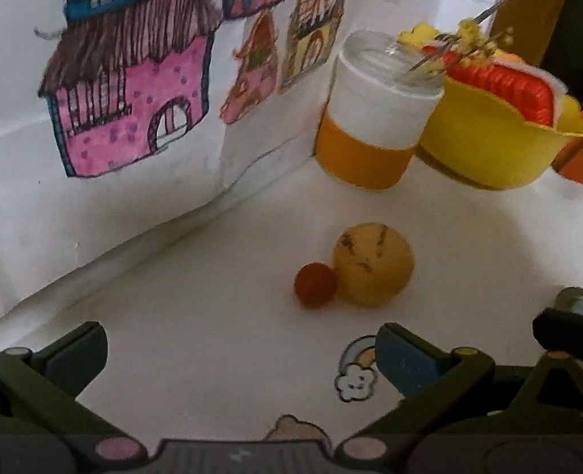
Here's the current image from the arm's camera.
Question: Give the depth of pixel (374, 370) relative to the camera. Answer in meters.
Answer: roughly 0.218 m

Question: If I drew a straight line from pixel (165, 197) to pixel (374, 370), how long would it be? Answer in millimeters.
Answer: roughly 142 mm

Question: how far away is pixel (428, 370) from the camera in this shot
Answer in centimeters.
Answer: roughly 10.7 cm

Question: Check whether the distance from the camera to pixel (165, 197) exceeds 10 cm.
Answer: yep

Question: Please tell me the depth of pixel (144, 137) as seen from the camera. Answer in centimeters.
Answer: roughly 16.9 cm

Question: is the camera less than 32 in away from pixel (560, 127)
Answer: yep

